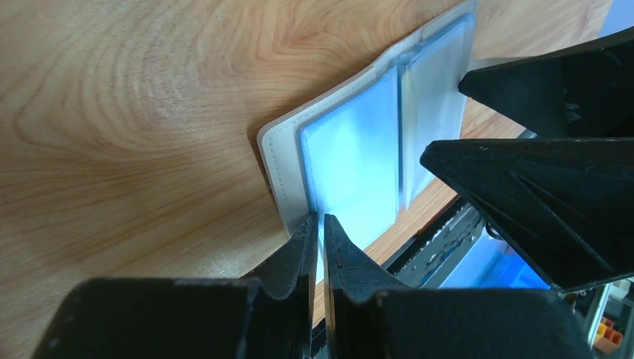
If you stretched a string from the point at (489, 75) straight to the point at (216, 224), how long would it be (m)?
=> 0.16 m or so.
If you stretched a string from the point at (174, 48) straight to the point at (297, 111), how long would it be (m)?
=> 0.05 m or so.
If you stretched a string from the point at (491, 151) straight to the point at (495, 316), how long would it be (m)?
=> 0.11 m or so.
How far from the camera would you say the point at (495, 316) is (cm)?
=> It's about 3 cm away.
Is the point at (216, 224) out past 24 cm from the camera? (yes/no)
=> no
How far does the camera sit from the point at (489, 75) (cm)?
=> Somewhere near 17 cm.
